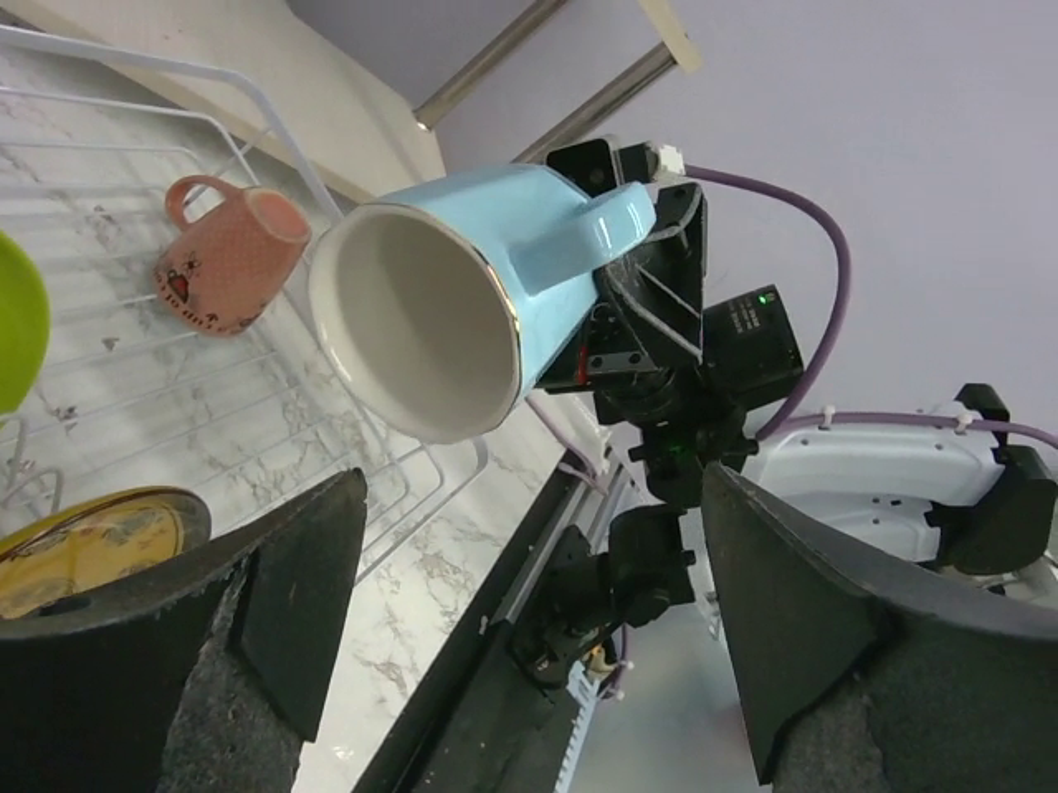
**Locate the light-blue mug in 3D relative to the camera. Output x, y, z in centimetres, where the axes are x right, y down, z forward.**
(-2.9, -3.7, 21.5)

